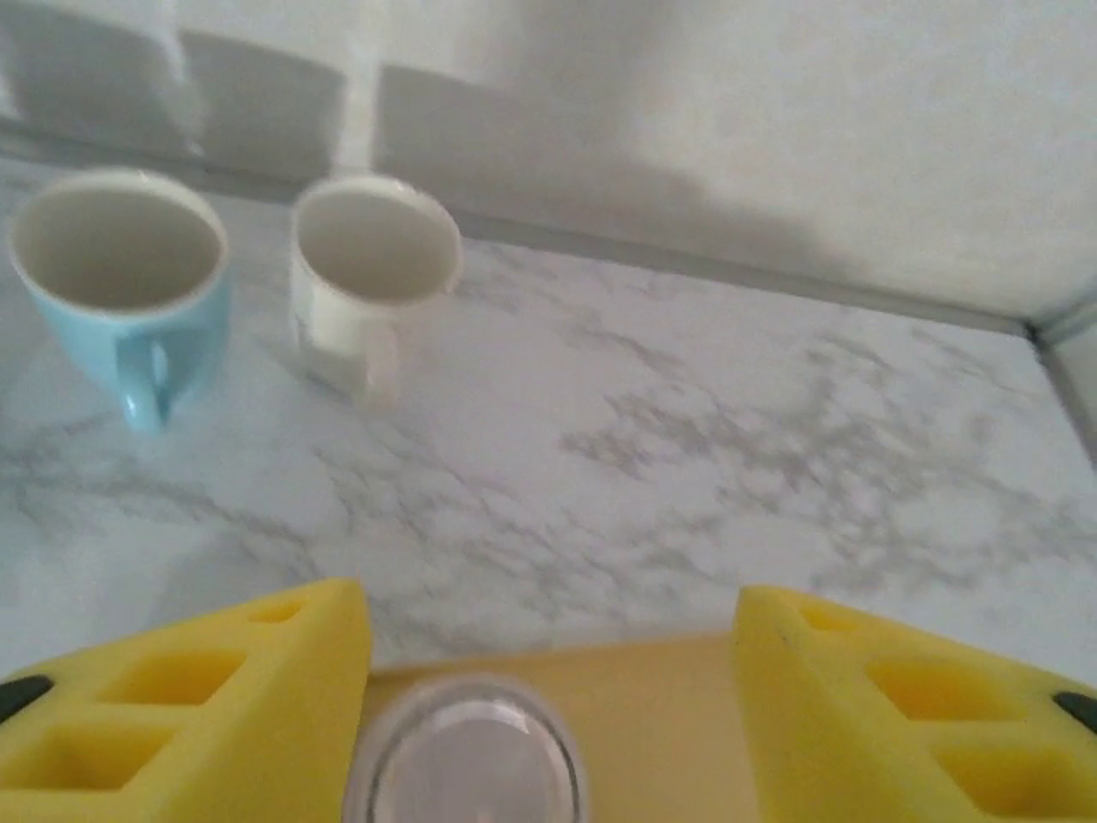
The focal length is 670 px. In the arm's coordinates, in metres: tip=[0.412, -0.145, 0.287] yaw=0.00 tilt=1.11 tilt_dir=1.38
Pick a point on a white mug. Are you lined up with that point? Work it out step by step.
White mug: at (374, 240)
Where the gripper would land, going straight down: (382, 731)
Offset right in the picture ≈ -0.034 m
Offset up in the picture ≈ 0.238 m
Picture right, in the arm's axes = (cos(yaw), sin(yaw)) = (cos(0.00), sin(0.00)) = (1.000, 0.000)
Picture up, in the arm's axes = (-sin(yaw), cos(yaw)) = (0.000, 1.000)
Move = offset right × picture right + offset up × picture up = -0.034 × (1.000, 0.000) + 0.238 × (0.000, 1.000) = (-0.034, 0.238) m
Goal = tip + move = (0.412, -0.145) + (-0.034, 0.238) = (0.378, 0.093) m
Distance to move = √((-0.034)² + 0.238²) = 0.240 m
Lined up (within 0.02 m)? 0.240 ≥ 0.02, so no
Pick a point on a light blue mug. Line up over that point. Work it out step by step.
Light blue mug: at (120, 252)
Where the gripper would land, going straight down: (382, 731)
Offset right in the picture ≈ -0.148 m
Offset up in the picture ≈ 0.206 m
Picture right, in the arm's axes = (cos(yaw), sin(yaw)) = (cos(0.00), sin(0.00)) = (1.000, 0.000)
Picture up, in the arm's axes = (-sin(yaw), cos(yaw)) = (0.000, 1.000)
Move = offset right × picture right + offset up × picture up = -0.148 × (1.000, 0.000) + 0.206 × (0.000, 1.000) = (-0.148, 0.206) m
Goal = tip + move = (0.412, -0.145) + (-0.148, 0.206) = (0.264, 0.061) m
Distance to move = √((-0.148)² + 0.206²) = 0.254 m
Lined up before the move (within 0.02 m)? 0.254 ≥ 0.02, so no
